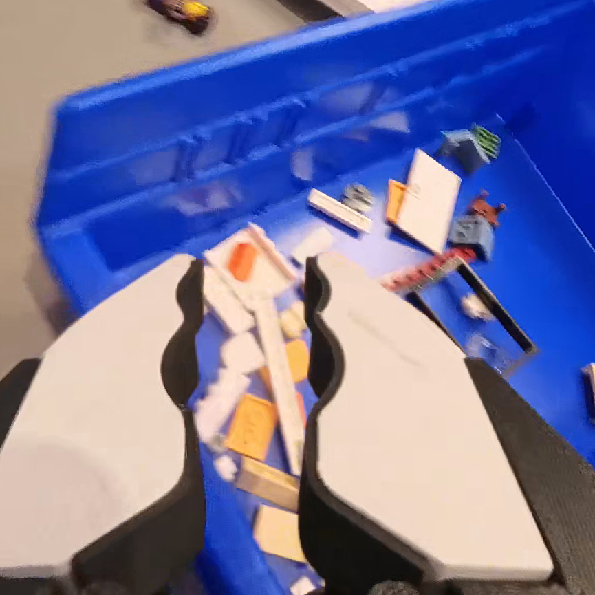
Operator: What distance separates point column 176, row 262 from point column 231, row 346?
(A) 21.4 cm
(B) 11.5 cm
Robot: B
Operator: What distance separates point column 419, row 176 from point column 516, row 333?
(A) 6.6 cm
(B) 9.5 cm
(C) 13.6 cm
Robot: B
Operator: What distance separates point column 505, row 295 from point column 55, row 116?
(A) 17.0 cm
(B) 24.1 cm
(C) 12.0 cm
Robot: B
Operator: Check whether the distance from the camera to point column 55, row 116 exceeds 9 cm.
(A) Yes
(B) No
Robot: A
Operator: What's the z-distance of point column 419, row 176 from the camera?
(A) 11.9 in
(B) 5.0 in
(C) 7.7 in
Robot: A
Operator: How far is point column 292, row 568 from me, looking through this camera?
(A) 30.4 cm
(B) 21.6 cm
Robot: B
